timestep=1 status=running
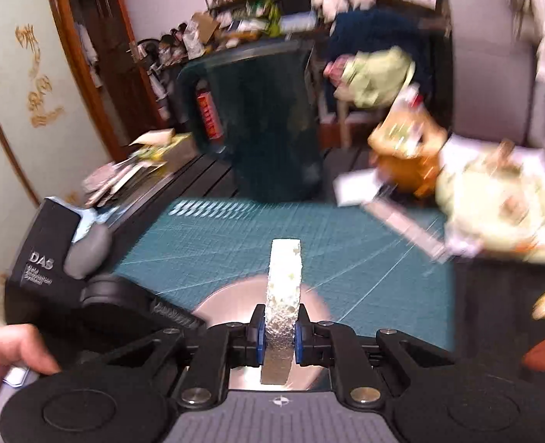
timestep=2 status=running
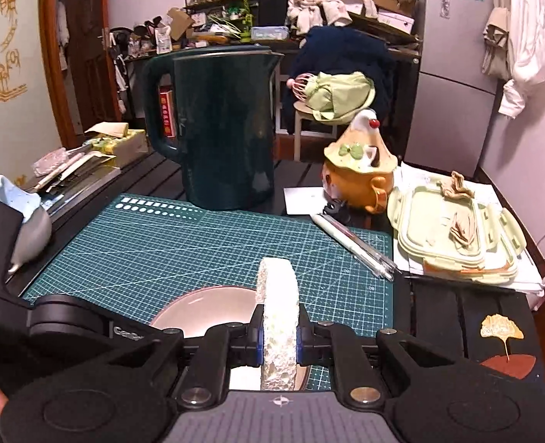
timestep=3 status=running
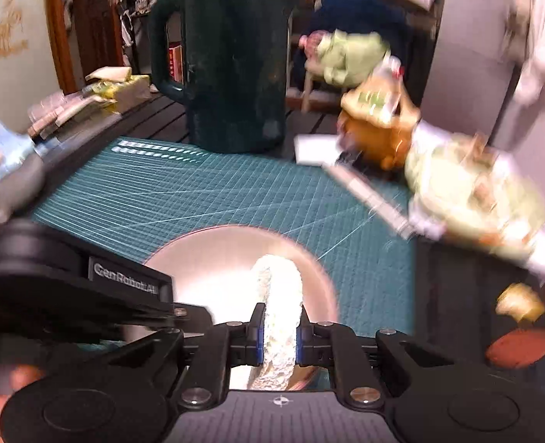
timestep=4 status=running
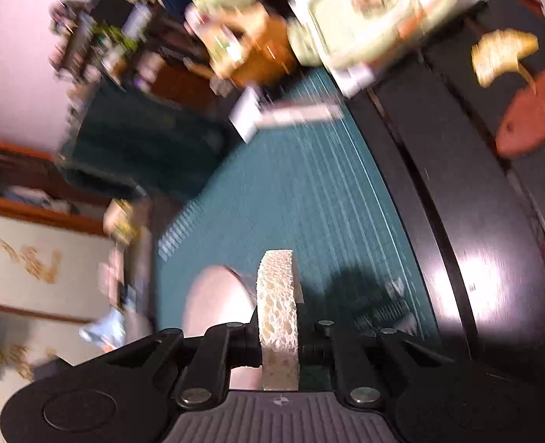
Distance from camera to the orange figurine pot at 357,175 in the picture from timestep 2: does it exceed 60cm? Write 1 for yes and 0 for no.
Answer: 0
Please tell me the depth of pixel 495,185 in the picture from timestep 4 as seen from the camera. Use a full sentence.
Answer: From where the picture was taken, pixel 495,185 in the picture from timestep 4 is about 13.5cm away.
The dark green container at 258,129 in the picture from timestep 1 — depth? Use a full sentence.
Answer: The dark green container at 258,129 in the picture from timestep 1 has a depth from the camera of 37.6cm.
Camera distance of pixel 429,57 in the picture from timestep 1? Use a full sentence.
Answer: Pixel 429,57 in the picture from timestep 1 has a depth from the camera of 105.7cm.
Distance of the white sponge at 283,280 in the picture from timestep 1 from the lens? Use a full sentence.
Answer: The range from the camera to the white sponge at 283,280 in the picture from timestep 1 is 11.0cm.
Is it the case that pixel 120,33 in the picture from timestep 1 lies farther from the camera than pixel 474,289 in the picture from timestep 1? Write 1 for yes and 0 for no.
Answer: 1
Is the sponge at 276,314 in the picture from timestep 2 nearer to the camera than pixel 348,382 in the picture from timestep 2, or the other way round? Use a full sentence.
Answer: Out of pixel 348,382 in the picture from timestep 2 and the sponge at 276,314 in the picture from timestep 2, closest to the camera is pixel 348,382 in the picture from timestep 2.
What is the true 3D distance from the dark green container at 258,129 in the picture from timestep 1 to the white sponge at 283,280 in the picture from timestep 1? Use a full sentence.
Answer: In the real scene, the dark green container at 258,129 in the picture from timestep 1 and the white sponge at 283,280 in the picture from timestep 1 are separated by 30.6cm, point to point.
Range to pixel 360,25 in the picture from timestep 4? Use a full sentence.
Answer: Measured from the camera, pixel 360,25 in the picture from timestep 4 is 22.1cm away.
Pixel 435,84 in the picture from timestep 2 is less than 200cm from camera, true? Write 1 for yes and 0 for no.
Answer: 1
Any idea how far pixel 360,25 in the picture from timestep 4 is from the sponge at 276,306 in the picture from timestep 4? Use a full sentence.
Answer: The segment joining pixel 360,25 in the picture from timestep 4 and the sponge at 276,306 in the picture from timestep 4 has a length of 27.0cm.
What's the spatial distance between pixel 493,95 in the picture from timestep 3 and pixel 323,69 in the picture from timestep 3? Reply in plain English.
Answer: Straight-line distance, pixel 493,95 in the picture from timestep 3 to pixel 323,69 in the picture from timestep 3: 122.8cm.
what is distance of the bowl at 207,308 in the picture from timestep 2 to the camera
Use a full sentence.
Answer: The bowl at 207,308 in the picture from timestep 2 appears at a camera distance of 21.7cm.
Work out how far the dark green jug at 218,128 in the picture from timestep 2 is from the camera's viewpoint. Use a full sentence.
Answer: The depth of the dark green jug at 218,128 in the picture from timestep 2 is 37.6cm.
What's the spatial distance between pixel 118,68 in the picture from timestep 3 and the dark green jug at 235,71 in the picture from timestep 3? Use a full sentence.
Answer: In the real scene, pixel 118,68 in the picture from timestep 3 and the dark green jug at 235,71 in the picture from timestep 3 are separated by 38.8cm, point to point.
